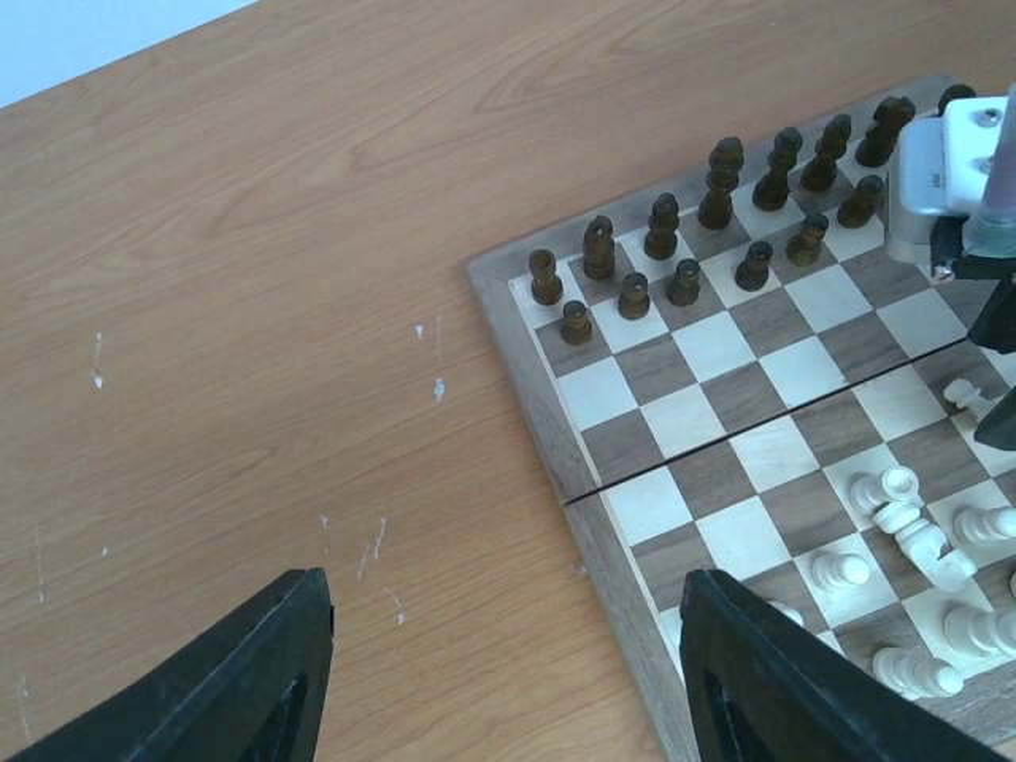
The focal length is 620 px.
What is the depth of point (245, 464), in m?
0.346
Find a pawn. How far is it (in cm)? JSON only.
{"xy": [854, 213], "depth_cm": 30.5}
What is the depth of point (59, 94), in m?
0.489
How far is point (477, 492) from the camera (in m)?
0.320
